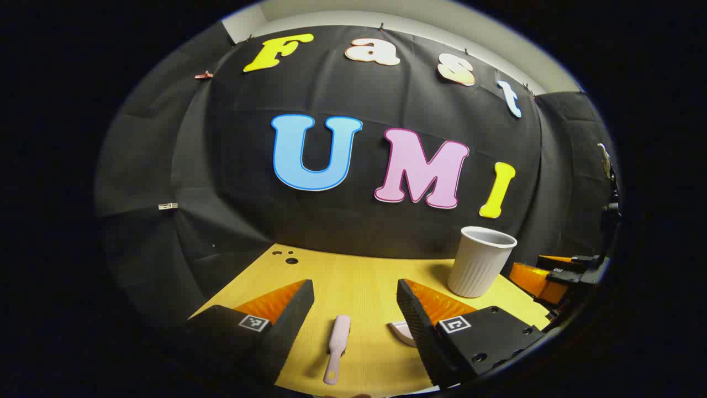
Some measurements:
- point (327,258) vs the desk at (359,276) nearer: the desk at (359,276)
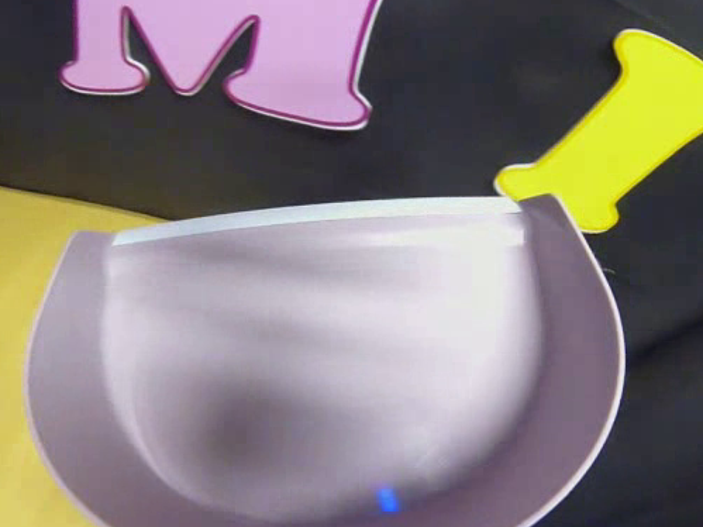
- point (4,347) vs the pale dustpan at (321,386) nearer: the pale dustpan at (321,386)
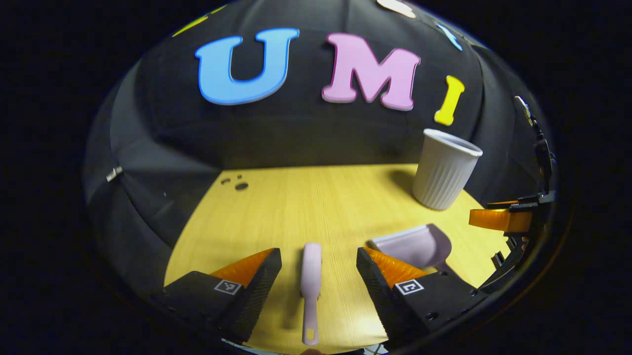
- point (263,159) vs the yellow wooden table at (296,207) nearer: the yellow wooden table at (296,207)
